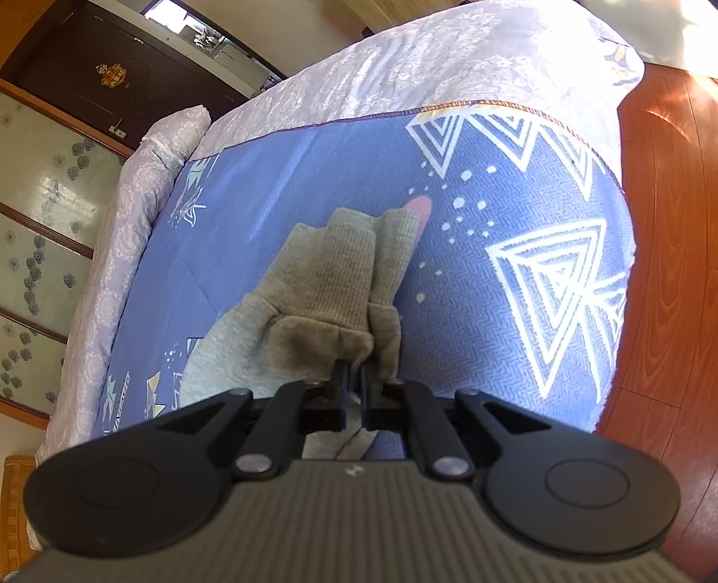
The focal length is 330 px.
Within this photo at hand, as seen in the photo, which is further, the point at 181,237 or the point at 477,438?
the point at 181,237

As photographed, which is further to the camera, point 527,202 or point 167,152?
point 167,152

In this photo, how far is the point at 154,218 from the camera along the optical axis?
752mm

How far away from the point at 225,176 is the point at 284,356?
385mm

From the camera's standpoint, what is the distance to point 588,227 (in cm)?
12.1

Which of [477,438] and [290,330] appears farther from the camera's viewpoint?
[290,330]

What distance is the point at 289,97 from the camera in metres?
0.395

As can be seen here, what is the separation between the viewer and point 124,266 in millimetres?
702

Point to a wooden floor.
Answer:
(672,224)

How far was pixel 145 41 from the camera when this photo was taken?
1552mm

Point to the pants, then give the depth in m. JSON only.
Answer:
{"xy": [333, 288], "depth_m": 0.139}

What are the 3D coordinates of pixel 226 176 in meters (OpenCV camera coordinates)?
(-0.179, -0.156, 0.430)

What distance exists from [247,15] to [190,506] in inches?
73.53

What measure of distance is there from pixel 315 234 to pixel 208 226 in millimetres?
318

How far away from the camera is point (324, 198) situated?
23.6 cm

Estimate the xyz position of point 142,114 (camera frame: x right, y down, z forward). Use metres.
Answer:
(-1.418, -1.162, 1.702)

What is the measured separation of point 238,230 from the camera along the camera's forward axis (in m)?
0.325

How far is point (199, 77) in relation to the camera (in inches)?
75.80

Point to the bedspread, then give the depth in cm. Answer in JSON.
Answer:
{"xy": [494, 292], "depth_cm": 12.9}

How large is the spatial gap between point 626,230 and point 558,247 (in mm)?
66
